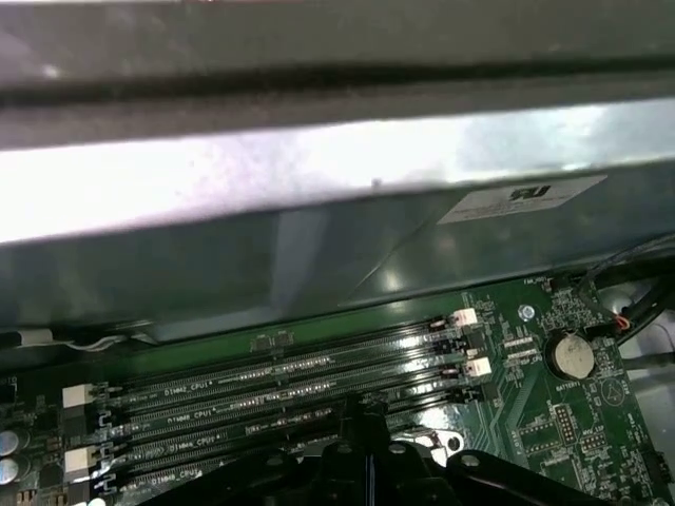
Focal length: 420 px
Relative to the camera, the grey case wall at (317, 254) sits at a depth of 97 mm.
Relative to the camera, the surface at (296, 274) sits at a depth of 112 mm.
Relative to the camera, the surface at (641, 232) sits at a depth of 157 mm.
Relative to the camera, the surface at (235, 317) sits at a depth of 168 mm.
